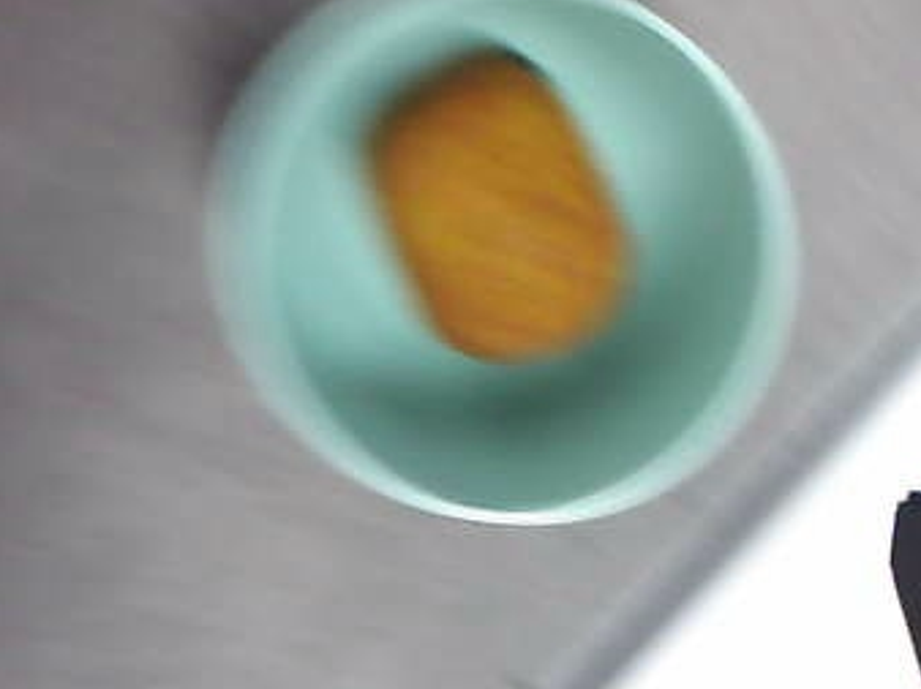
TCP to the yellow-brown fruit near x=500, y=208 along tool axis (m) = 0.16
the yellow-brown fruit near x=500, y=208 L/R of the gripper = right
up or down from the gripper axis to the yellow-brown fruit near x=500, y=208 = down
